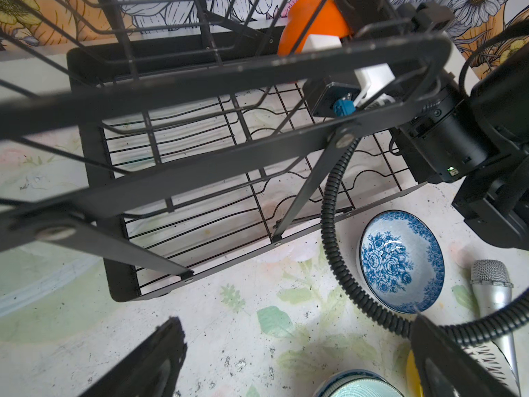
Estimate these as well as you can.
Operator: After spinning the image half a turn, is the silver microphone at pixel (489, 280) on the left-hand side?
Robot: yes
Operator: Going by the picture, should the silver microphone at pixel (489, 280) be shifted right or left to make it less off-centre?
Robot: left
